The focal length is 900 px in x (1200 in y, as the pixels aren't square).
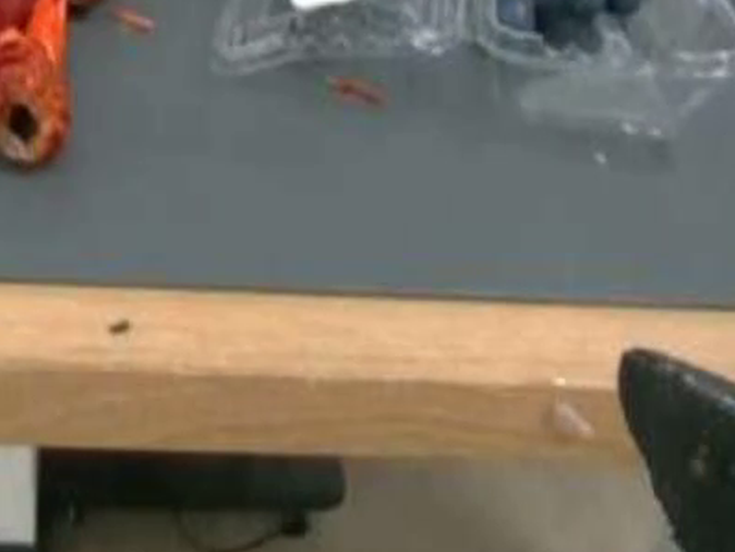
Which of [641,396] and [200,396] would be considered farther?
[200,396]

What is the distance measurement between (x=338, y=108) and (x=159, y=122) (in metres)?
0.082

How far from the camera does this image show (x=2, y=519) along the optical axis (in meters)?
1.120

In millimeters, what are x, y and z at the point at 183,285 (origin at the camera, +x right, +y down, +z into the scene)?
(-60, 2, 290)

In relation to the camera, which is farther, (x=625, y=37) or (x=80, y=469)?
(x=80, y=469)

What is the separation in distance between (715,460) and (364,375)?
16.9 centimetres

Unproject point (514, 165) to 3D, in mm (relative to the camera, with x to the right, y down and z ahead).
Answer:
(57, -34, 390)

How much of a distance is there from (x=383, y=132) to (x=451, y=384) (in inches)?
4.83

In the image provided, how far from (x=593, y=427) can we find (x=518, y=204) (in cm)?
8.5

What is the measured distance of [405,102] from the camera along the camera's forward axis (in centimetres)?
41.5

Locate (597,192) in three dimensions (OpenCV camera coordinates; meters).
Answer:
(0.088, -0.024, 0.388)

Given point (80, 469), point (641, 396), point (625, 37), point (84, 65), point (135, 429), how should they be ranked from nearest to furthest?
point (641, 396)
point (135, 429)
point (84, 65)
point (625, 37)
point (80, 469)

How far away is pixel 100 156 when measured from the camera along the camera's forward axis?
330 mm

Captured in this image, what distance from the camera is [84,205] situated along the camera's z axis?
1.005 ft

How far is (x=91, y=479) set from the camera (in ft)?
4.063

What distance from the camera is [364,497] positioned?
1.453 meters

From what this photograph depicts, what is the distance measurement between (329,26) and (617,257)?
165 mm

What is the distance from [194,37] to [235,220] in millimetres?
129

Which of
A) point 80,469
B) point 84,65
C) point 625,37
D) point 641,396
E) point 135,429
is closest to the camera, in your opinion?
point 641,396

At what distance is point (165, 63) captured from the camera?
397mm

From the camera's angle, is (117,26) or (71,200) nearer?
(71,200)

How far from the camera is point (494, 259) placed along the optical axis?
1.104 feet

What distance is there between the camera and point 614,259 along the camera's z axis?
35.3cm
